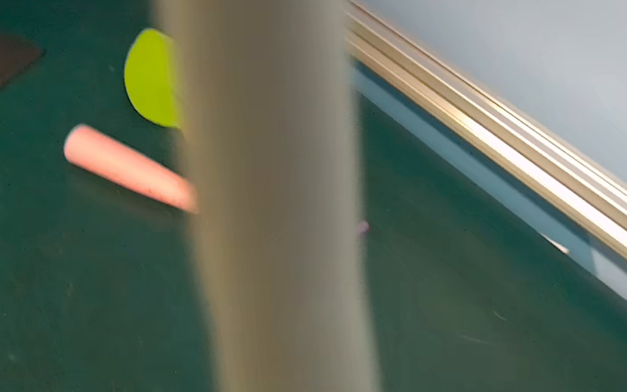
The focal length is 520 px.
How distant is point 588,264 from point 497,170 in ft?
0.34

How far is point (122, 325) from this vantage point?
31.5 centimetres

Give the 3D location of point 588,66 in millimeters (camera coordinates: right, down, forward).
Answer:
(203, -89, 371)

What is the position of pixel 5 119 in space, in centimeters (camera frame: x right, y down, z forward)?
(-22.7, -5.3, 40.0)

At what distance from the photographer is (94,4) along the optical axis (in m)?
0.53

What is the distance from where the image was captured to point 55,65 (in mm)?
453

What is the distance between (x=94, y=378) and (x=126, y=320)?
0.04 metres

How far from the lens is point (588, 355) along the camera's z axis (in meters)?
0.37

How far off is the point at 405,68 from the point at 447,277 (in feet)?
0.54

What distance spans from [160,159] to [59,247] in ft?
0.33

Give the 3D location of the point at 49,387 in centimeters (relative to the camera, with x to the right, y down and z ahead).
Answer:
(-13.8, 9.4, 28.4)

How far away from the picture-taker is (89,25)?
0.50m

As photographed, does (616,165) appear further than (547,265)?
No

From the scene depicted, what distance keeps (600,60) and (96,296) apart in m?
0.37

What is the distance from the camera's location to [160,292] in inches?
13.15

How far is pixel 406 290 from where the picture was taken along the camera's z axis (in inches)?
14.70

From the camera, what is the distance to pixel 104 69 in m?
0.46

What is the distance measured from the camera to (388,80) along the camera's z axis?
43.5 centimetres
